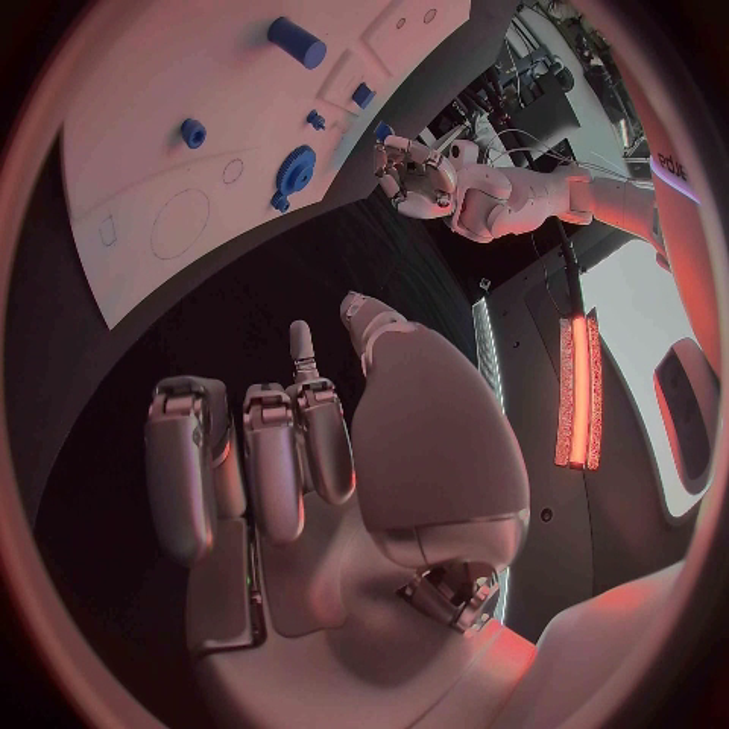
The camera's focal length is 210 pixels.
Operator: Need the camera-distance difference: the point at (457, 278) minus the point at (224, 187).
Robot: 2.37m
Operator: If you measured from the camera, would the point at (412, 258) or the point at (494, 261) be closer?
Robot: The point at (412, 258)
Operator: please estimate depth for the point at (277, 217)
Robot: 0.30m
